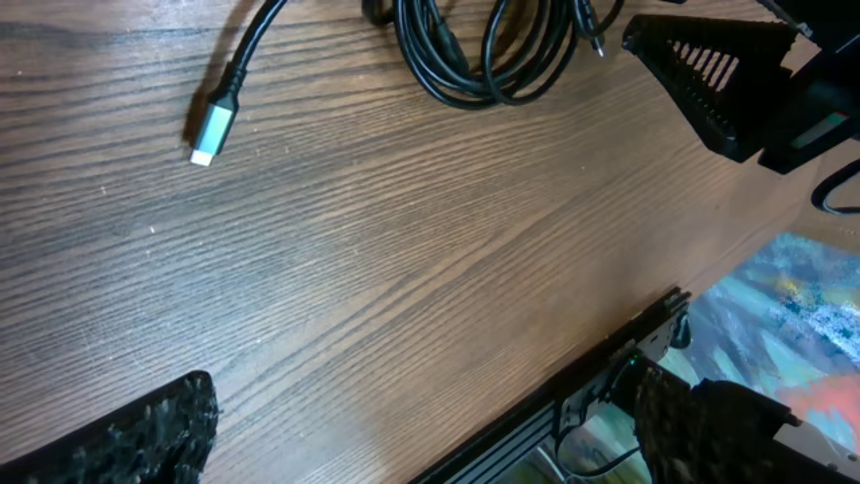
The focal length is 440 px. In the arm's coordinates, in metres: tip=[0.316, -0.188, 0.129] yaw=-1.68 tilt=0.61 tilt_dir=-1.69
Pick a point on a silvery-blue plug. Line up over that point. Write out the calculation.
Silvery-blue plug: at (208, 137)
Spot straight below the gripper: (251, 200)
Gap right in the picture ≈ -0.014 m
Gap up in the picture ≈ 0.034 m
Picture right, in the arm's axes = (cos(yaw), sin(yaw)) = (cos(-1.68), sin(-1.68)) = (-0.109, -0.994)
Picture up, in the arm's axes = (-sin(yaw), cos(yaw)) = (0.994, -0.109)
Move = gap right × picture right + gap up × picture up = -0.014 × (-0.109, -0.994) + 0.034 × (0.994, -0.109) = (0.035, 0.010) m
Goal = tip + move = (0.316, -0.188) + (0.035, 0.010) = (0.351, -0.178) m
Length of the move = √(0.035² + 0.010²) = 0.036 m
Lined up before the move (within 0.02 m)? 0.036 ≥ 0.02, so no
